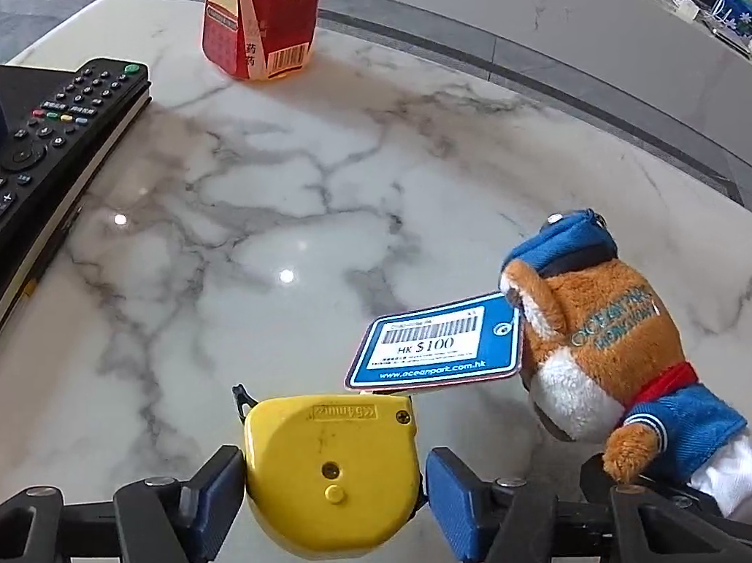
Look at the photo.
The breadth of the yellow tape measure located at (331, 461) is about 4.2 centimeters.
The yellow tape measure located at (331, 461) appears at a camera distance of 12.9 centimeters.
